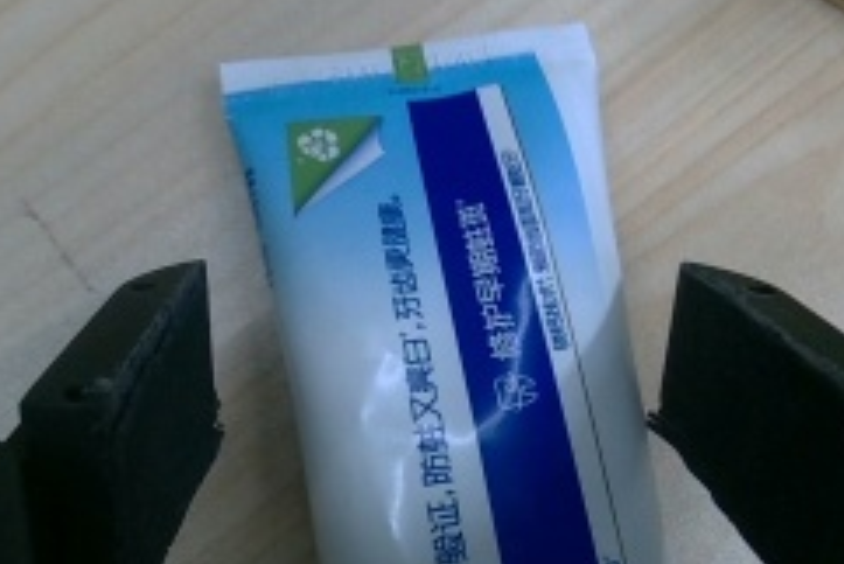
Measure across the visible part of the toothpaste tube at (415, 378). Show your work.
Physical size ~ 4.4 cm
Edges: (292, 397), (628, 346)
Apparent size = sqrt((628 - 292)**2 + (397 - 346)**2) = 340 px
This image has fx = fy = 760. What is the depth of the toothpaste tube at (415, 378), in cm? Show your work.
Depth = focal length * physical size / apparent size = 760 * 4.4 / 340 = 9.8 cm
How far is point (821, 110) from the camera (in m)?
0.13
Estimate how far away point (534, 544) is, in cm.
8.7
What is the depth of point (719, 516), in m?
0.11
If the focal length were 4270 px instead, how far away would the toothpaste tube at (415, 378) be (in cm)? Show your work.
Depth = focal length * physical size / apparent size = 4270 * 4.4 / 340 = 55.3 cm
